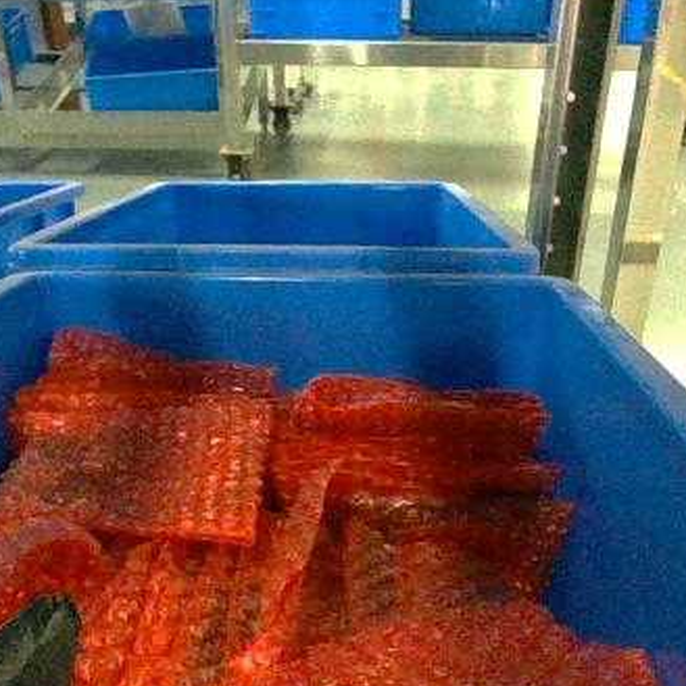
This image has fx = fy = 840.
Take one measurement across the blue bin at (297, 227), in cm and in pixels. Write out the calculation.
True size ~ 34.7 cm
Opposite edges: (53, 227), (505, 227)
Size in pixels = 505 - 53 = 452 px
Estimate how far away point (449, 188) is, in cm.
92.2
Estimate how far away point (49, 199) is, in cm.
87.1
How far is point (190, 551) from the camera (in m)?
0.376
